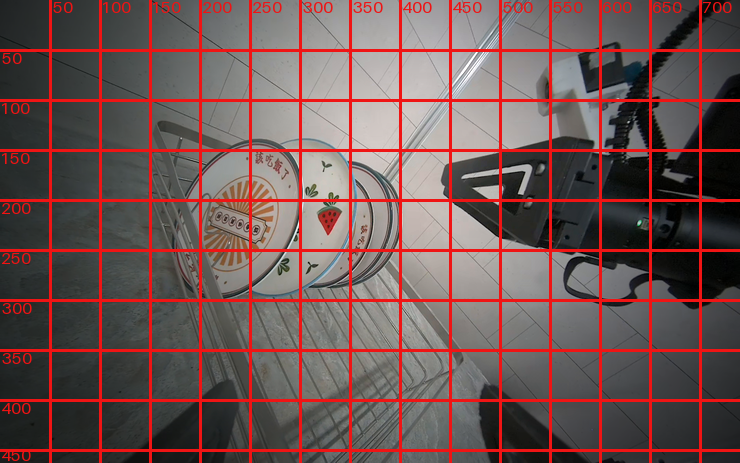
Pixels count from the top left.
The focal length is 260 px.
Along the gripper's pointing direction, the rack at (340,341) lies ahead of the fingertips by 24.2 cm.
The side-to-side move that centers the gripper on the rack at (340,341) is 2.3 cm left.
